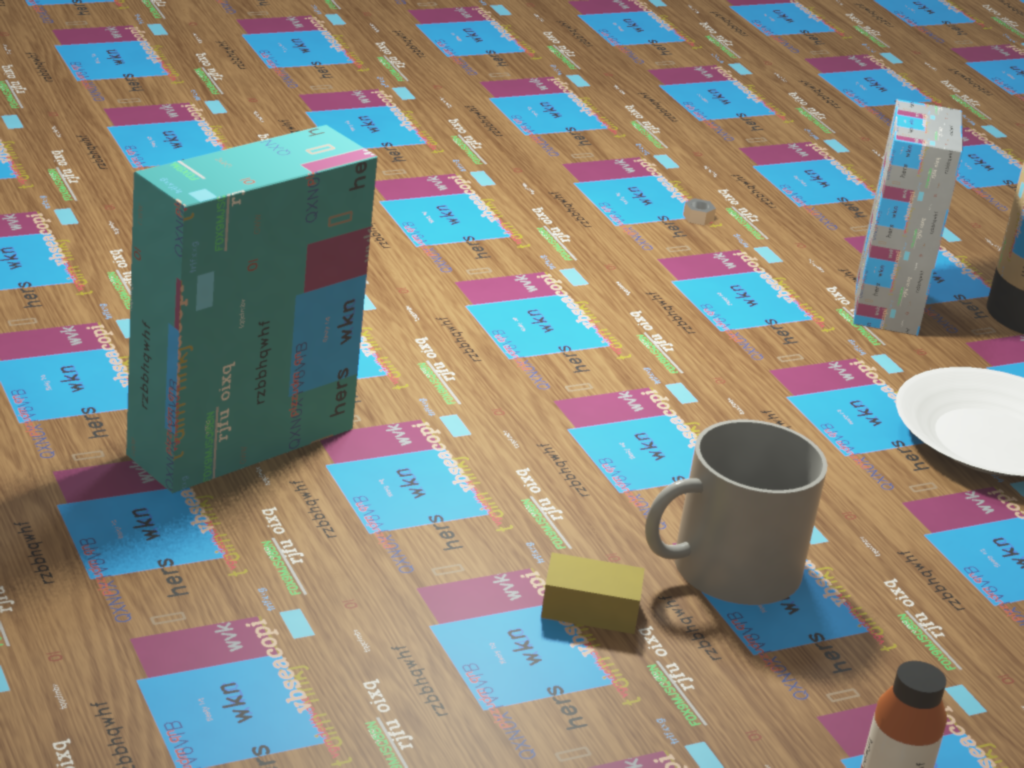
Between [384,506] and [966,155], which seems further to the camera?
[966,155]

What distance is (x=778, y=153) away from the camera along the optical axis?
2141 millimetres

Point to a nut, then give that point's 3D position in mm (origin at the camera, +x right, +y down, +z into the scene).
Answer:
[699,211], at (174, -160, 1972)

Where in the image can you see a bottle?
(908, 720)

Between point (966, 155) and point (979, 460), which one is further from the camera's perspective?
point (966, 155)

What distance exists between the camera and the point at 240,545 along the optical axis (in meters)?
1.463

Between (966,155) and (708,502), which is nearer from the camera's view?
(708,502)

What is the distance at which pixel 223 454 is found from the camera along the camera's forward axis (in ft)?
4.997

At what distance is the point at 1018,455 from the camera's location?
167.9 centimetres

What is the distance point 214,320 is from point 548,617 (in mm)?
305

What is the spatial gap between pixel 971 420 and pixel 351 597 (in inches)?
22.52

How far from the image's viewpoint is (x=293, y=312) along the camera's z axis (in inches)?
59.25

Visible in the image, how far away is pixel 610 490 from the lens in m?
1.576

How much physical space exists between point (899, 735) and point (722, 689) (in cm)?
14.7

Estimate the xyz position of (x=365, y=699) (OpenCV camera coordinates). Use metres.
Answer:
(-0.092, 0.199, 1.338)

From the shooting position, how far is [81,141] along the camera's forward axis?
1979 mm

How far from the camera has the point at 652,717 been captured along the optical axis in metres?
1.355

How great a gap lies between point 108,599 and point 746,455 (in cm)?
45.7

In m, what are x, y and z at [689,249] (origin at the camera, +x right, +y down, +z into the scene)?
(0.161, -0.122, 1.933)
